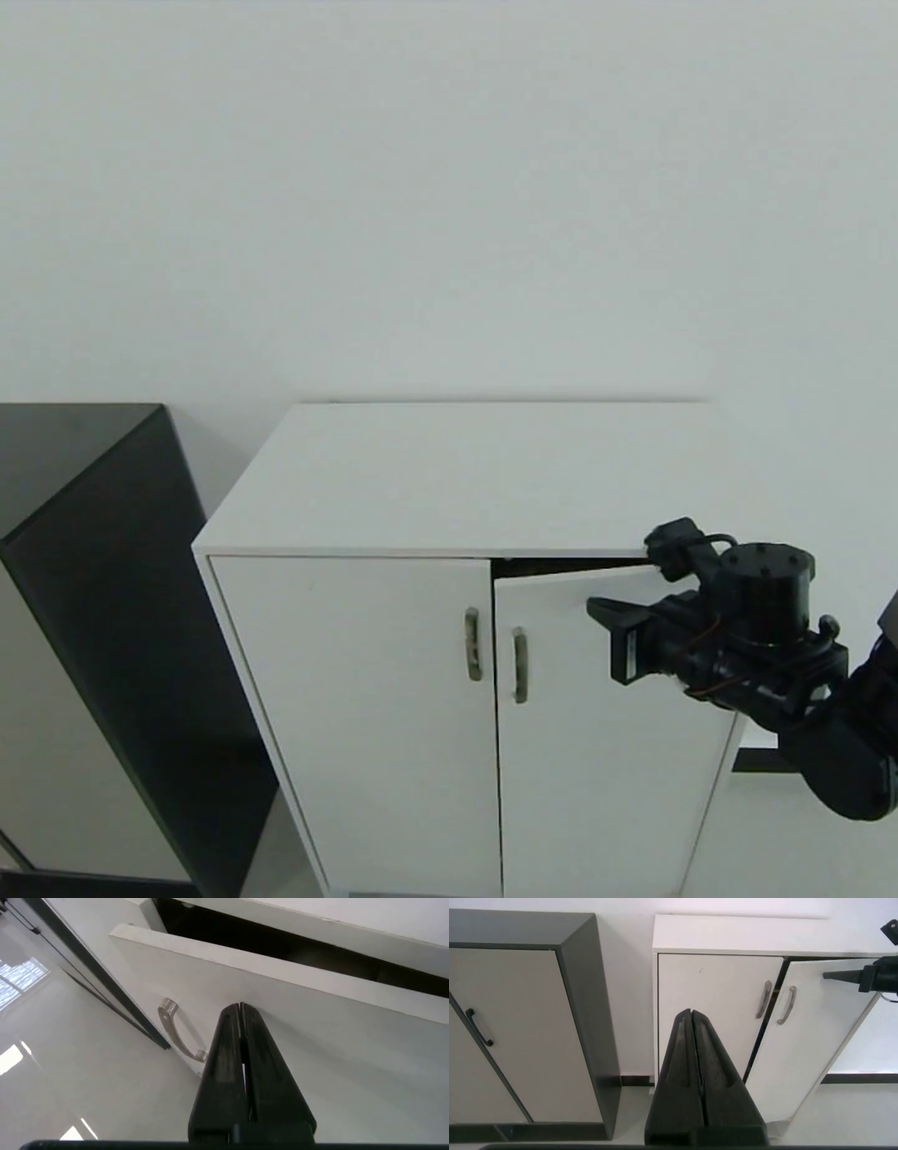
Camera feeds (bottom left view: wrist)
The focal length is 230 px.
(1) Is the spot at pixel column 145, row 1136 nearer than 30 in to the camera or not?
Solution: no
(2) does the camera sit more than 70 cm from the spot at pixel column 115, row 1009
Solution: yes
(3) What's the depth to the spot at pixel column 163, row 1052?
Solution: 105.2 cm
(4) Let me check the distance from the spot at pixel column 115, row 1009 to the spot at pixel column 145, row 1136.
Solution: 65.4 cm
